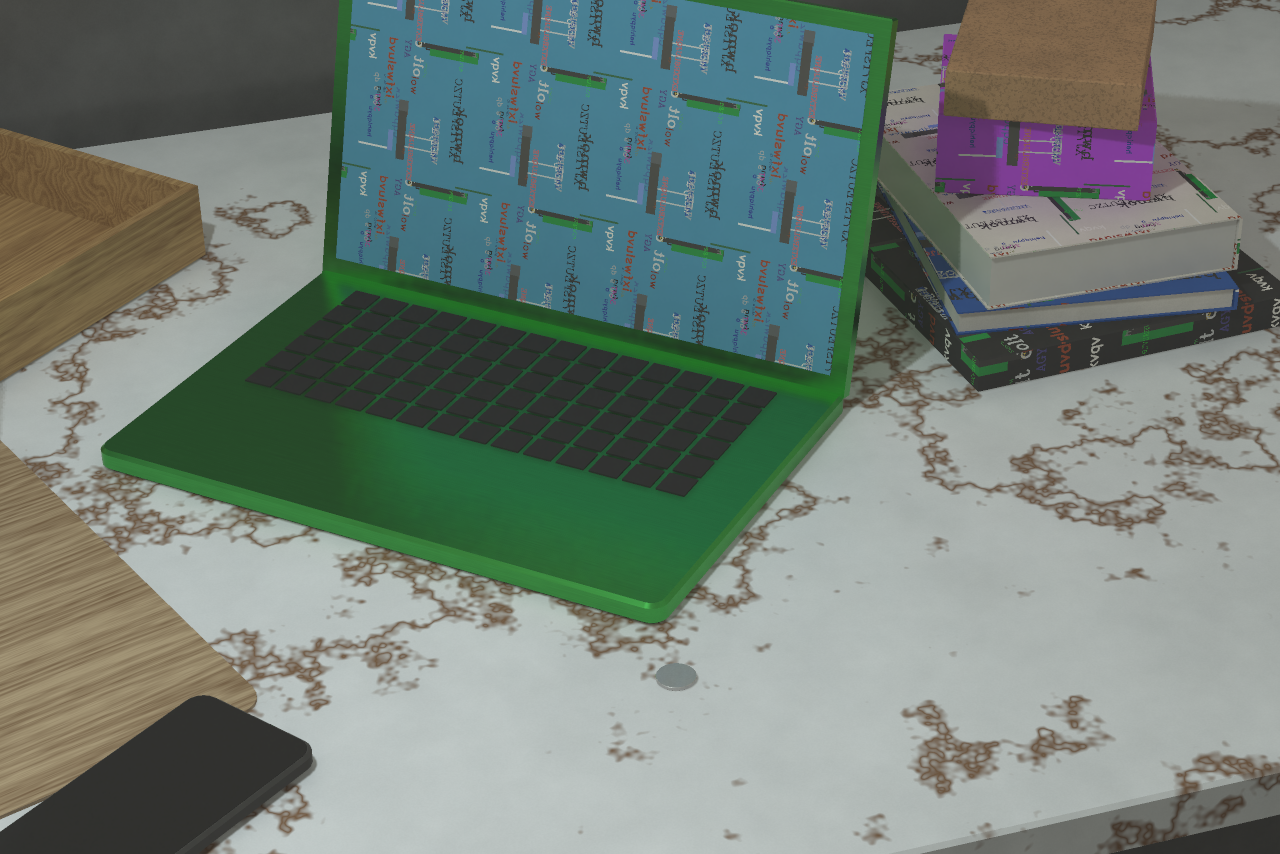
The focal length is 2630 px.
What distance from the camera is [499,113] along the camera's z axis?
144.3 cm

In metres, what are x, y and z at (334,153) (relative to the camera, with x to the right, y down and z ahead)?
(-0.174, -0.156, 1.499)

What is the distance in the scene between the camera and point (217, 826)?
1.106 m

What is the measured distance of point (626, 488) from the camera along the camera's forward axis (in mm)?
1318

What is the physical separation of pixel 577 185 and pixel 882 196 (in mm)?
227

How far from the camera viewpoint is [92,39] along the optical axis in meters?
1.692

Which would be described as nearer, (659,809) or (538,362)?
(659,809)

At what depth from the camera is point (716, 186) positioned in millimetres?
1395

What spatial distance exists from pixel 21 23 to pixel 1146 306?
0.734 m

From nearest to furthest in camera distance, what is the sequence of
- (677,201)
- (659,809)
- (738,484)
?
(659,809)
(738,484)
(677,201)

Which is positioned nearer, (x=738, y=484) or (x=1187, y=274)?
(x=738, y=484)

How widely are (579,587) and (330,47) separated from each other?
24.44 inches

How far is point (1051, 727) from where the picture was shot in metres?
1.168

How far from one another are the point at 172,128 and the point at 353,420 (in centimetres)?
43.9

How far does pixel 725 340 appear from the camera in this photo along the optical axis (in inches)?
55.72

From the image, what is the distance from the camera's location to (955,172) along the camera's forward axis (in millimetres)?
1463

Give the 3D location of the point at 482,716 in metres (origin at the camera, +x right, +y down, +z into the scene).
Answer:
(-0.071, 0.130, 1.181)
